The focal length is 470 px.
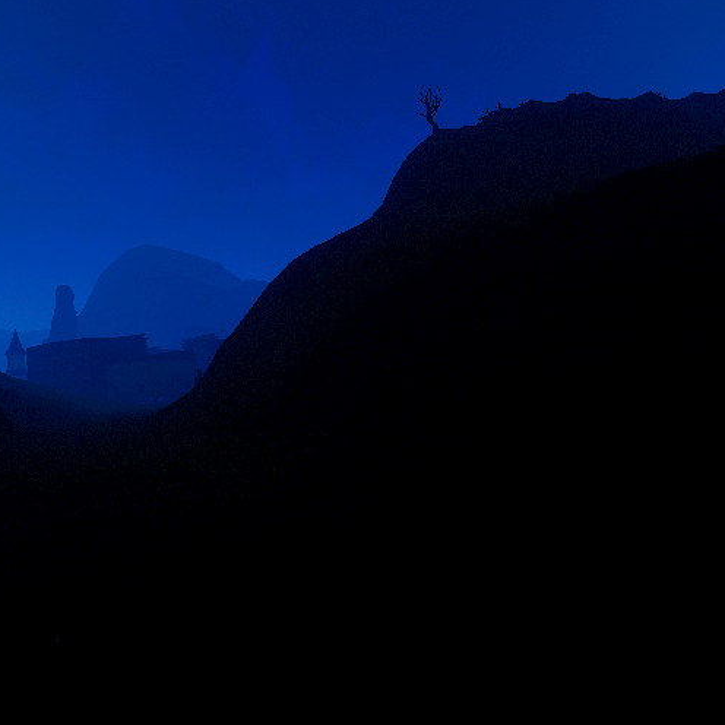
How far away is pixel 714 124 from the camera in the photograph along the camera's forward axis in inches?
1297

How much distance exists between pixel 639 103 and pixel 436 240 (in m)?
26.0

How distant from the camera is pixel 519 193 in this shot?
85.0ft

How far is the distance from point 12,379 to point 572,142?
65.3 meters

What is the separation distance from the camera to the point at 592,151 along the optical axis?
96.6 ft

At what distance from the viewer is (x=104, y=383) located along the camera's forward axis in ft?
261

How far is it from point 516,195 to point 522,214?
1036 centimetres

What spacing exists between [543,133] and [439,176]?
25.1 feet

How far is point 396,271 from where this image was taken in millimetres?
19326

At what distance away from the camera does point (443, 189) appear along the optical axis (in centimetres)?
3258

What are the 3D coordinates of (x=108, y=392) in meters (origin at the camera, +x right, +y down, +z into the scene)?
(-42.54, 4.95, 78.08)

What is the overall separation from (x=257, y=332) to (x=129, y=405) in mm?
44339

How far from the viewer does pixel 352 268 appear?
24158mm

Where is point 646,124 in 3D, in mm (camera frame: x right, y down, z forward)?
(19543, -16356, 31767)

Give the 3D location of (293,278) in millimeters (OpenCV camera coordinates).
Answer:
(-4490, -5460, 29953)

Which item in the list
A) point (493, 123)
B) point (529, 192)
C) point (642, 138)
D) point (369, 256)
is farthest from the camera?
point (493, 123)

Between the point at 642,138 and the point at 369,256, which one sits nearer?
the point at 369,256

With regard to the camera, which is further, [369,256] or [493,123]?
[493,123]

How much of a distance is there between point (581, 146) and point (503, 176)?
5469 millimetres

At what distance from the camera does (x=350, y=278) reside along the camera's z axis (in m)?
23.2

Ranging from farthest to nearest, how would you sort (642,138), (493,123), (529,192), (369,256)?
(493,123) → (642,138) → (529,192) → (369,256)

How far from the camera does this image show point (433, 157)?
115 ft
